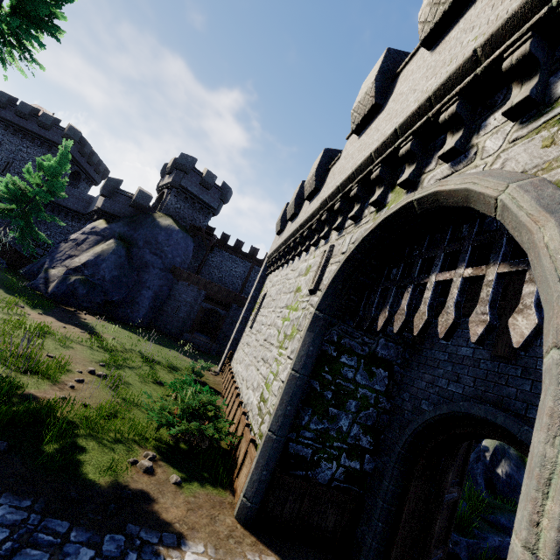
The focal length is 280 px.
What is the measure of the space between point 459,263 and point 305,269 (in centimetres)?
624

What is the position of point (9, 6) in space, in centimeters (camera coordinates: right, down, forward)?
(-1402, -1416, 1450)

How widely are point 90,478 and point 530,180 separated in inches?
311

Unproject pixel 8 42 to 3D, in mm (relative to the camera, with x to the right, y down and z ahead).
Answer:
(-14509, -12687, 14953)

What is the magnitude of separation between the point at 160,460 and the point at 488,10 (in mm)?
10488

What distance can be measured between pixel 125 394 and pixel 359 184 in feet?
31.7

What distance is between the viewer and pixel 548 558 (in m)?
1.48

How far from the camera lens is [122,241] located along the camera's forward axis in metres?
23.6

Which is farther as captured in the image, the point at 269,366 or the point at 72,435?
the point at 269,366

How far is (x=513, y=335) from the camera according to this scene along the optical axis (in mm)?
2969

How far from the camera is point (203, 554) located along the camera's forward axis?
459 centimetres

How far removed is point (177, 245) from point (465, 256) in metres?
25.8

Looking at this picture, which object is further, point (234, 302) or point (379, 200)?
point (234, 302)

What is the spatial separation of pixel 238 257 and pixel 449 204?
102 ft

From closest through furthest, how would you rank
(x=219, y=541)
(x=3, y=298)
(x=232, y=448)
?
(x=219, y=541) → (x=232, y=448) → (x=3, y=298)

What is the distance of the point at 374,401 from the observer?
675 cm

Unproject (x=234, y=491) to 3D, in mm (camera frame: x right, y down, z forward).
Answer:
(-1047, 4908, 6504)

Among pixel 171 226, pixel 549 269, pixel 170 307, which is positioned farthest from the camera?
pixel 171 226

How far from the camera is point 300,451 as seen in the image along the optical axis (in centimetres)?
622

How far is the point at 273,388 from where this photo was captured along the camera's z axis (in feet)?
25.2

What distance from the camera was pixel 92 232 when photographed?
24109mm

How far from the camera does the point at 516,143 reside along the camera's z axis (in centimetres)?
324

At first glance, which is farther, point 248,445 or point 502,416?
point 248,445
